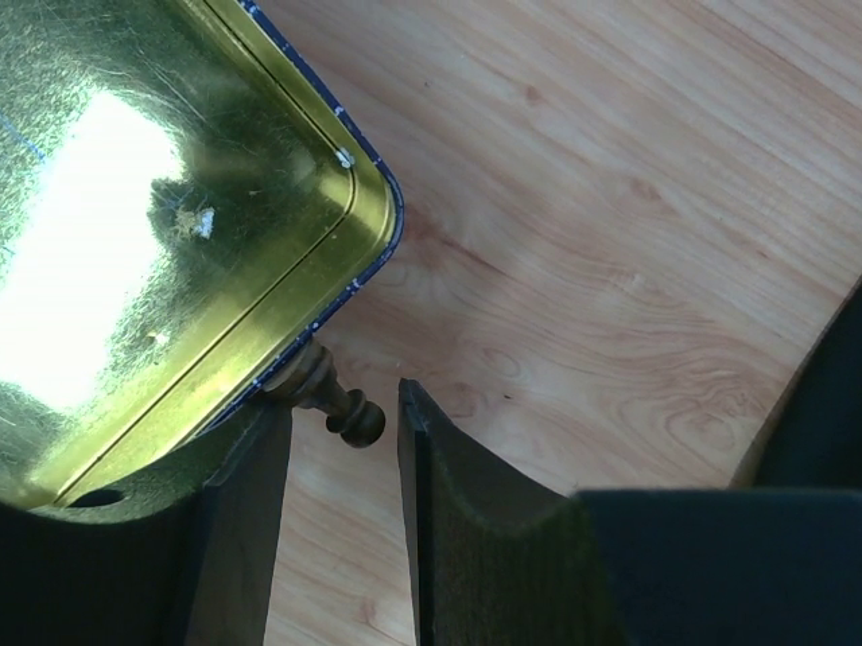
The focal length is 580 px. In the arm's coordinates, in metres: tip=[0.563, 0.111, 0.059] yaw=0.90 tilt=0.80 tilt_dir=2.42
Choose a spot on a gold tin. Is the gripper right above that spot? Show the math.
Gold tin: pixel (100, 195)
Spot straight below the gripper: (343, 396)
Gap right in the image ≈ -0.067 m
Gap up in the image ≈ 0.052 m
Image right, in the arm's axes = (cos(yaw), sin(yaw)) = (cos(0.90), sin(0.90)) = (0.622, 0.783)
Image up, in the arm's axes = (-sin(yaw), cos(yaw)) = (-0.783, 0.622)
Move = gap right · image right + gap up · image up = -0.067 · (0.622, 0.783) + 0.052 · (-0.783, 0.622) = (-0.082, -0.020) m
Goal = tip + move = (0.563, 0.111) + (-0.082, -0.020) = (0.481, 0.091) m
Length of the move = √((-0.082)² + (-0.020)²) = 0.084 m
Lined up (within 0.02 m)? 0.084 ≥ 0.02, so no
